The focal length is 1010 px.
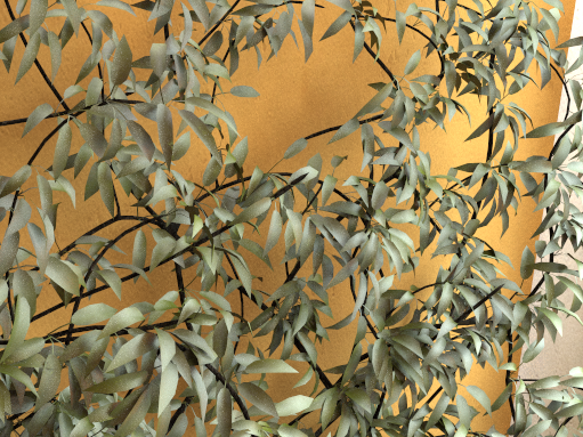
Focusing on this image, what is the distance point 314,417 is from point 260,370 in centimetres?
74

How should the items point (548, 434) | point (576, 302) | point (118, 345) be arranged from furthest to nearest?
point (548, 434) > point (576, 302) > point (118, 345)

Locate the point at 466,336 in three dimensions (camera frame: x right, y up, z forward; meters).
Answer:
(0.32, -0.21, 1.85)

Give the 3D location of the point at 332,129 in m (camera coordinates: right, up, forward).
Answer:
(0.07, 0.16, 1.84)

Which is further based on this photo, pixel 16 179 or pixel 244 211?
pixel 244 211

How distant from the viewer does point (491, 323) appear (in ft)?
6.41

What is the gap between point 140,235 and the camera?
1584 millimetres

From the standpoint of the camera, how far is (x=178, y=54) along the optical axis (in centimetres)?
167

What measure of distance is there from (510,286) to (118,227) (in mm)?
743

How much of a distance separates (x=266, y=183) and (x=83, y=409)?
1.83 feet

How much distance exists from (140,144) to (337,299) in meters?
0.93

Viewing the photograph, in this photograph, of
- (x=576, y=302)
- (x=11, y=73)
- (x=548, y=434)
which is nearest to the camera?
(x=11, y=73)

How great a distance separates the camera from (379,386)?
1870 millimetres

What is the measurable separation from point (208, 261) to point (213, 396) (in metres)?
0.41

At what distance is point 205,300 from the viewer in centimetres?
170

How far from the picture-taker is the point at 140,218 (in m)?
1.61

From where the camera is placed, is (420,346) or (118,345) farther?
(420,346)

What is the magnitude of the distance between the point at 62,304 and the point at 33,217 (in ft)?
0.83

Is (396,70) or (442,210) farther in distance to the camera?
(396,70)

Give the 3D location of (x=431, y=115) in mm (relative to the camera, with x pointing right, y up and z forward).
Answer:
(250, 183, 1831)

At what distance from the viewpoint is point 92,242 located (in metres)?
1.48

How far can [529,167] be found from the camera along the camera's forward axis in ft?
6.19

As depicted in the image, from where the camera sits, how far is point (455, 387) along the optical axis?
193 centimetres
